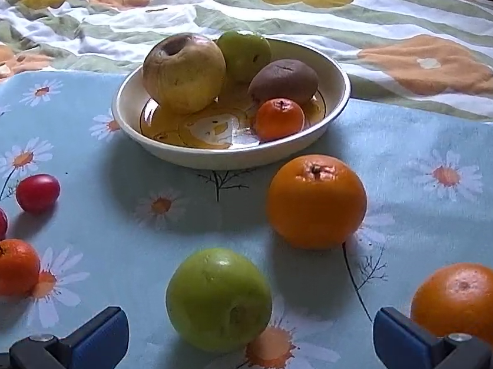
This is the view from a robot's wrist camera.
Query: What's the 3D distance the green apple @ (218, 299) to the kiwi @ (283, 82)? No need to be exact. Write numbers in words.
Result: Eight inches
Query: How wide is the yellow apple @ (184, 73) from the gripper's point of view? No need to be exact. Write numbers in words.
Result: Three inches
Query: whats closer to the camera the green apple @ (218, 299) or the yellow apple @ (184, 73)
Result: The green apple
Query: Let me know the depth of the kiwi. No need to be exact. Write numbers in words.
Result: Fourteen inches
